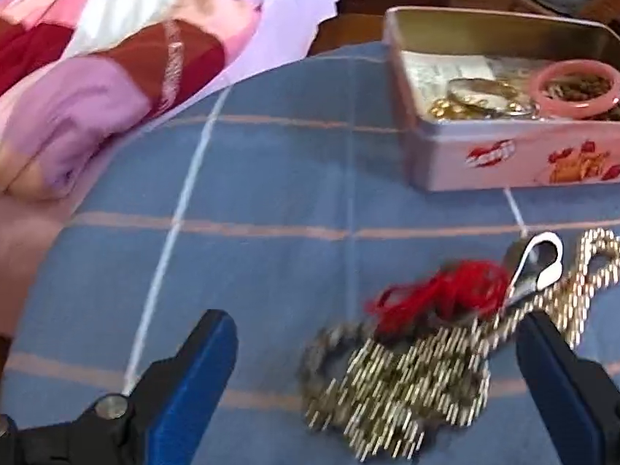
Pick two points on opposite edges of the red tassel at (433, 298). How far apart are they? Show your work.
Real span ≈ 5.6 cm
Opposite edges: (373, 315), (508, 279)
Span in pixels = √((508 - 373)² + (315 - 279)²) = 140 px
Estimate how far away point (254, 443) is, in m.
0.14
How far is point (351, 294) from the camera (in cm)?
19.6
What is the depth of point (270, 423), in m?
0.15
